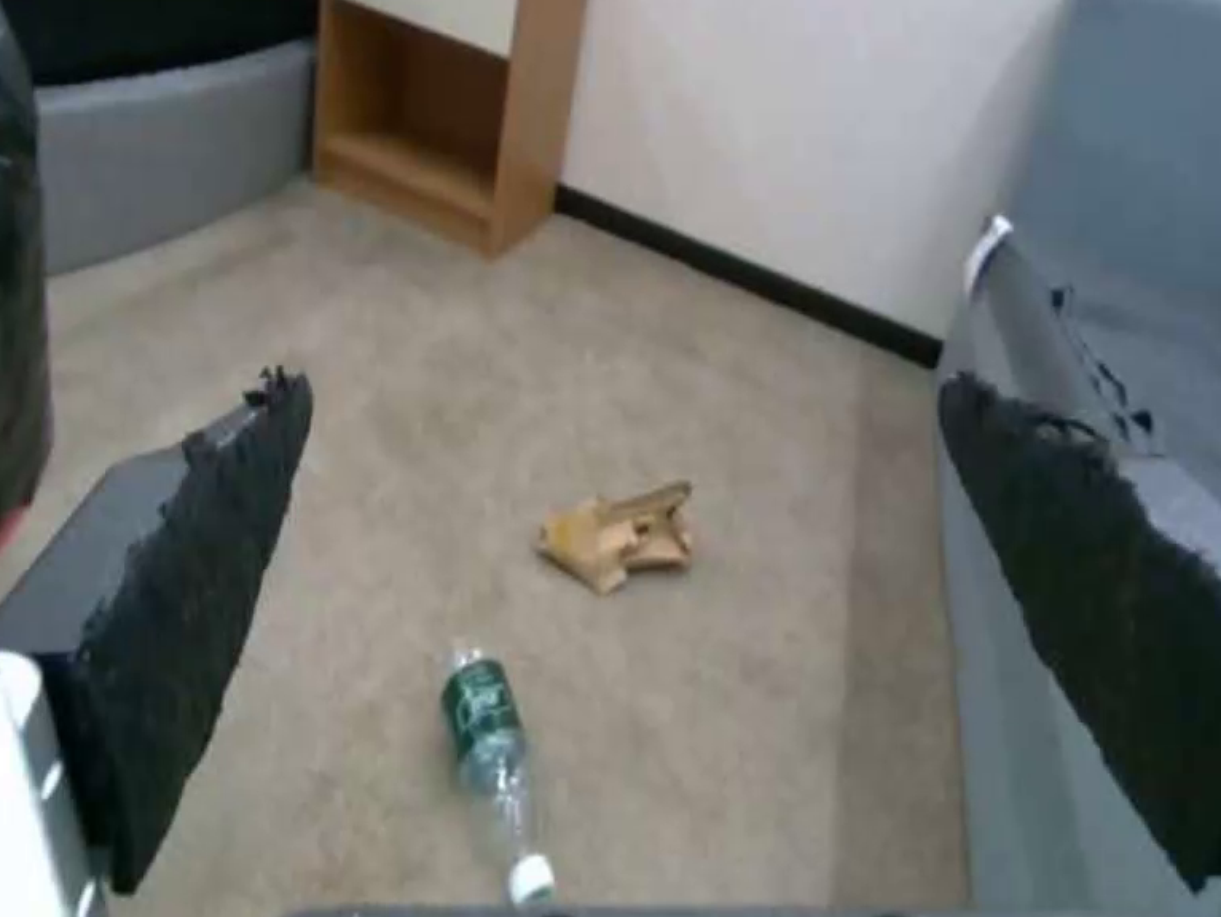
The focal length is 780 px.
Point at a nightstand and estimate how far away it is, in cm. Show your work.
Pixel: (447, 67)
Edge pixels: (318, 44), (575, 79)
Size in pixels = sqrt((575 - 318)**2 + (79 - 44)**2) = 259 px
Actual size ~ 50.1 cm
Distance = focal length * actual size / size in pixels = 780 * 50.1 / 259 = 150.9 cm
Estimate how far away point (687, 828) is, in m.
0.661
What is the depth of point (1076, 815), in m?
0.481
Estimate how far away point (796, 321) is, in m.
1.561
